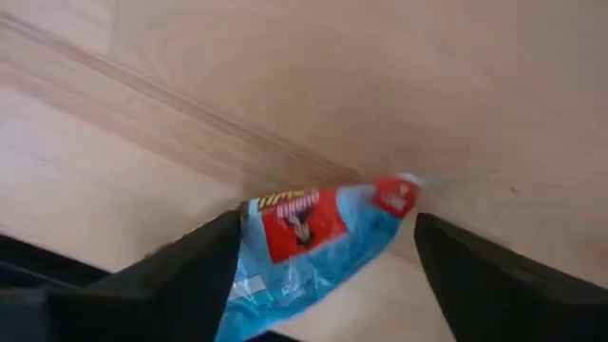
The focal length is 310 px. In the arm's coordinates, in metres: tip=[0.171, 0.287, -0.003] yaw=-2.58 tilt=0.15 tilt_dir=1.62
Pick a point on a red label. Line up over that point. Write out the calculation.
Red label: pixel (313, 238)
Where the gripper would land: (331, 221)
Error right in the image: about -0.005 m
Error up in the image: about 0.005 m, ignoring height (the point only appears below the landing spot because of the viewpoint)
Image right, in the arm's axes = (cos(yaw), sin(yaw)) = (cos(-2.58), sin(-2.58)) = (-0.846, -0.533)
Image up, in the arm's axes = (-sin(yaw), cos(yaw)) = (0.533, -0.846)
Move = error right * image right + error up * image up = -0.005 * (-0.846, -0.533) + 0.005 * (0.533, -0.846) = (0.007, -0.002) m
Target = tip + move = (0.171, 0.287) + (0.007, -0.002) = (0.178, 0.285) m
Length of the move = sqrt(0.007^2 + (-0.002)^2) = 0.007 m
Lined up already (within 0.02 m)? 0.007 < 0.02, so yes
